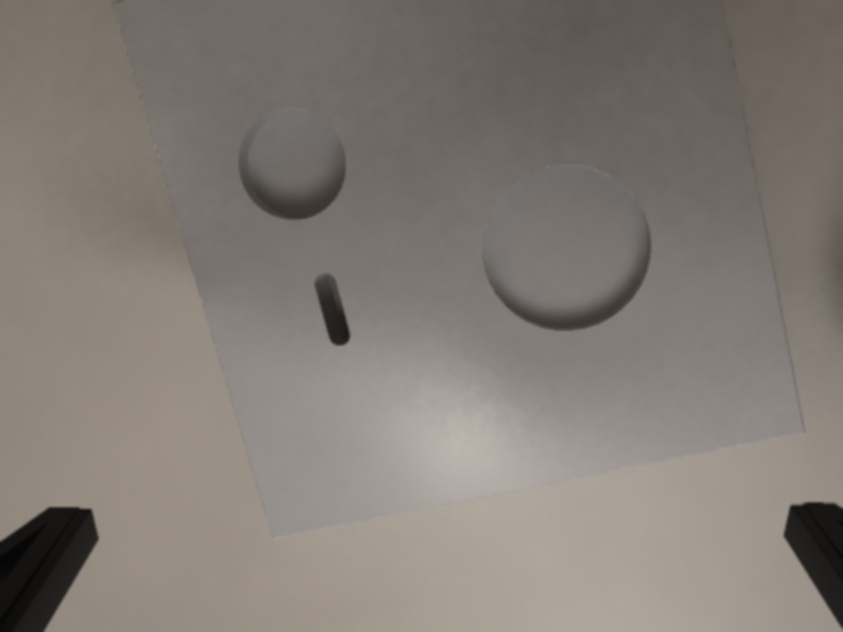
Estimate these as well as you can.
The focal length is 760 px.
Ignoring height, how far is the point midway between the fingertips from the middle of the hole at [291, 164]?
0.07 m
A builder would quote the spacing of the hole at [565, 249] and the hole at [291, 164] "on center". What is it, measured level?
0.06 m
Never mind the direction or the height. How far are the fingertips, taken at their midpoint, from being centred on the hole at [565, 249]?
0.04 m
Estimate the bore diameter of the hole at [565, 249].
0.04 m
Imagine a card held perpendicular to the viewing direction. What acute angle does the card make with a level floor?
11°
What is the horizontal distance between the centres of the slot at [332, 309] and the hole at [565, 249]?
0.05 m
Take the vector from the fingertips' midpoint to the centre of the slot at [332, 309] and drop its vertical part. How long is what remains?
0.04 m
